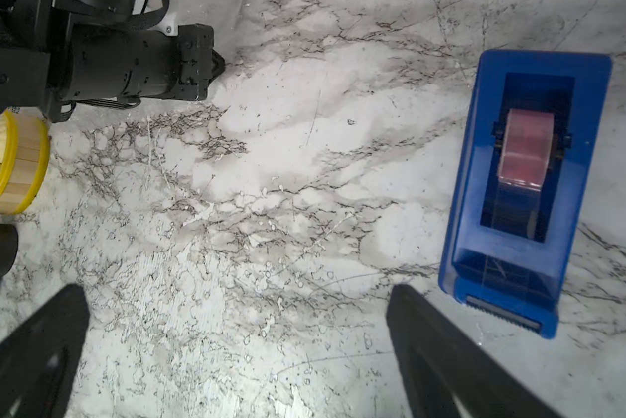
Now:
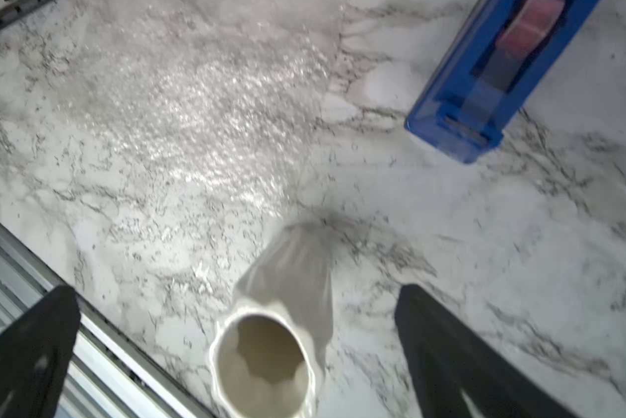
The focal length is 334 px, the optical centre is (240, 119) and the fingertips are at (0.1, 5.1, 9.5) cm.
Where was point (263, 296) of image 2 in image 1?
out of view
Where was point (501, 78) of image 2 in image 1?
[522, 223]
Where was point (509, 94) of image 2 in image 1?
[542, 239]
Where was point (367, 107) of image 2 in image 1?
[389, 268]
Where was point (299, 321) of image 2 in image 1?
out of view
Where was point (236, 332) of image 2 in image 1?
out of view
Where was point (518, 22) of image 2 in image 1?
[507, 153]
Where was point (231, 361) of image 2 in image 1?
out of view
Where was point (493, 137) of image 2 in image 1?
[549, 302]
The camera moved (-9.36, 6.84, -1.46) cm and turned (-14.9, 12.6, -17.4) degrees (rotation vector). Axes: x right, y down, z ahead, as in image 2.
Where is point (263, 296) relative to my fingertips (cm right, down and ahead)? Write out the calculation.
Same point in image 1: out of view, so can't triangulate
Estimated depth ≈ 17.6 cm
Right of the camera ≈ 1.2 cm
Down from the camera ≈ 8.7 cm
From the fingertips = (right, down, depth) - fingertips = (1.2, 8.7, 17.6) - (0.1, 5.1, 9.5) = (1.1, 3.6, 8.1) cm
Between the fingers? no
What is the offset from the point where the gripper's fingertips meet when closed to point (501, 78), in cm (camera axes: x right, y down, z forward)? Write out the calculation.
Same point in image 1: (522, 223)
Lens distortion: small
With the camera's turn undone = (522, 223) rotated by (14.9, -12.6, 17.4) degrees = (380, 181)
Parallax in x = 380 - 501 = -121 px
Pixels from centre = 380 - 240 = 140 px
Depth = (focal length × move right - pixels from centre × move ahead) / parallax = (334 × (-9.36) - 140 × (-1.46)) / (-121) = (-3126.24 - (-204.4)) / (-121) = -2921.84 / (-121) = 24.1 cm
Right of the camera ≈ 18.9 cm
Down from the camera ≈ -2.8 cm
From the fingertips = (right, down, depth) - fingertips = (18.9, -2.8, 24.1) - (0.1, 5.1, 9.5) = (18.8, -7.9, 14.6) cm
Between the fingers? no
